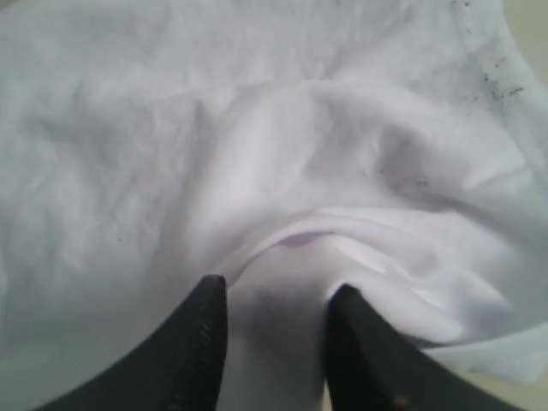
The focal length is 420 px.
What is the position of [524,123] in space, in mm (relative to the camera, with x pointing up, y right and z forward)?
(29, 112, 189)

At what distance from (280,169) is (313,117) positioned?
0.03 m

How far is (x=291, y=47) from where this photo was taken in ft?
0.73

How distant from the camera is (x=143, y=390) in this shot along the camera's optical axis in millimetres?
65

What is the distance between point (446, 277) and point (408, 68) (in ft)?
0.33

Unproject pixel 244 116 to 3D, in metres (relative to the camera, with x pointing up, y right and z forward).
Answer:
(0.037, -0.015, 0.217)

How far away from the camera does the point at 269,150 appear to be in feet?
0.71

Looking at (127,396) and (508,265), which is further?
(508,265)

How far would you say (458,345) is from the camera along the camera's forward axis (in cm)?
17.2

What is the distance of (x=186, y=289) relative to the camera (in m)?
0.20

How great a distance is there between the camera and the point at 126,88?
0.24 metres

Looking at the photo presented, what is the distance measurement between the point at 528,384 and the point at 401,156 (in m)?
0.10

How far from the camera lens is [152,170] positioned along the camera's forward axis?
0.23 m

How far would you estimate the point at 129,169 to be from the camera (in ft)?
0.75

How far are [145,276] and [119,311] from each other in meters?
0.02

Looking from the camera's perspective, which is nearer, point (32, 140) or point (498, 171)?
point (498, 171)

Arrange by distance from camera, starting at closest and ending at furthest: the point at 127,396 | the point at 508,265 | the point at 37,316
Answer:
the point at 127,396 → the point at 508,265 → the point at 37,316

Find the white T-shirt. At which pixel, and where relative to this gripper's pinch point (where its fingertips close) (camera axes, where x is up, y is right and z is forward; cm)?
(258, 128), offset (6.2, -0.7, 9.5)
